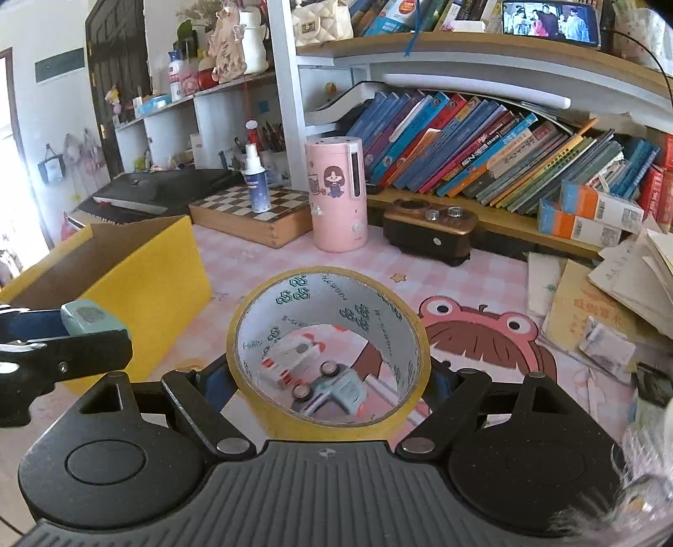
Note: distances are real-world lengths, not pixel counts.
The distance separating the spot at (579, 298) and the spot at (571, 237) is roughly 12.1 centimeters.
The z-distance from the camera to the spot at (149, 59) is 109.7 centimeters.
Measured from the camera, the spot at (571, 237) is 35.9 centimeters away.
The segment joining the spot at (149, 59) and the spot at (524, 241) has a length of 172.6 centimeters.
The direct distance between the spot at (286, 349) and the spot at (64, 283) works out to 37.3 centimeters.
